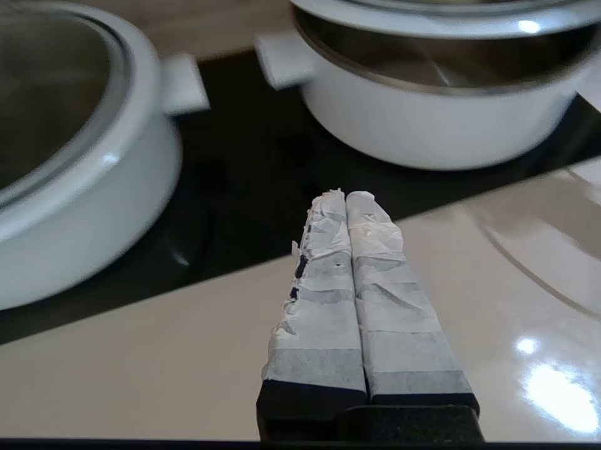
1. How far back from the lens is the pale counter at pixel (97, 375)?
I'd estimate 33.9 cm.
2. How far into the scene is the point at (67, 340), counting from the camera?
The depth is 35.7 cm.
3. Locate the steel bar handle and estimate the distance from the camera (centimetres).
I can't spot any steel bar handle.
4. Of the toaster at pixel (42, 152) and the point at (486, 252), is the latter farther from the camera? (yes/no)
I don't see a toaster.
